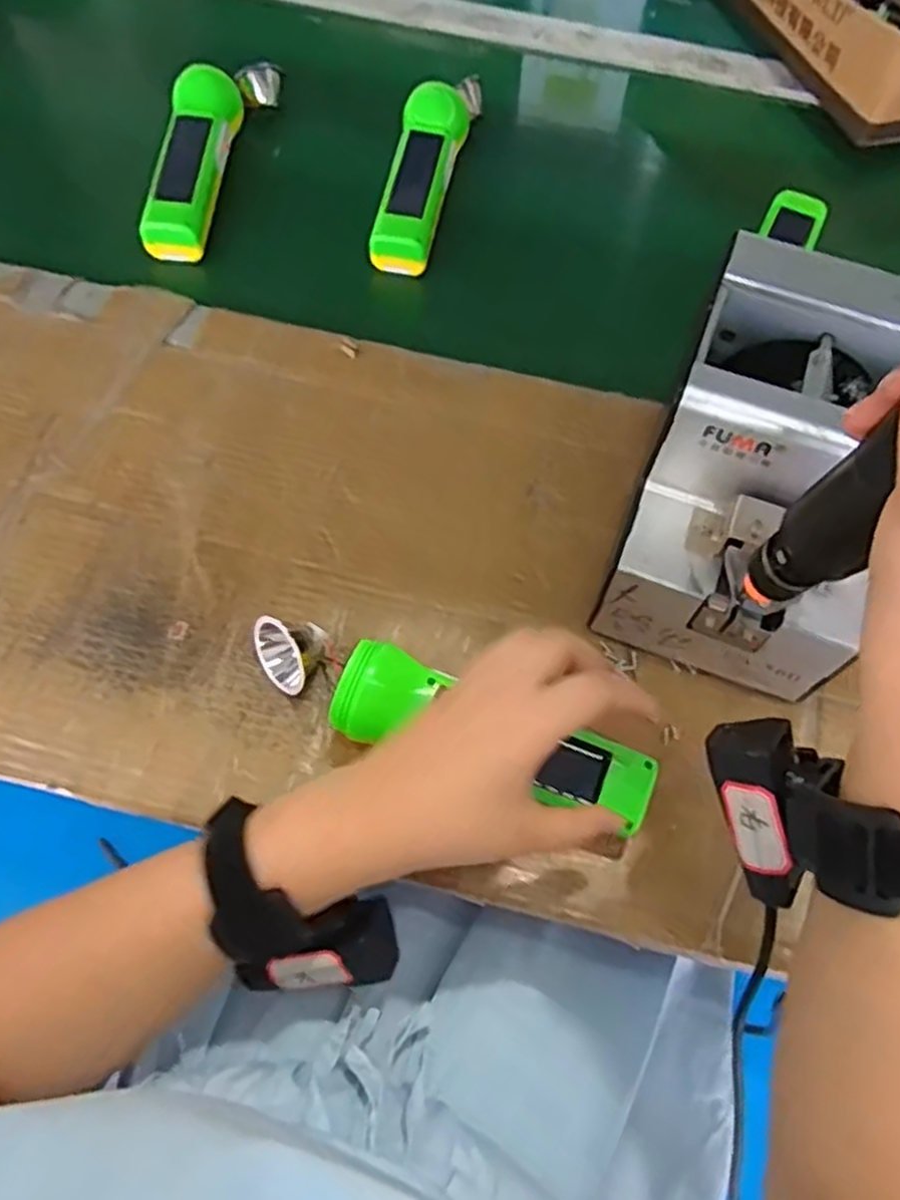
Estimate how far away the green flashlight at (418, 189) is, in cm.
59.9
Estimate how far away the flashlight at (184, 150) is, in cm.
58.2
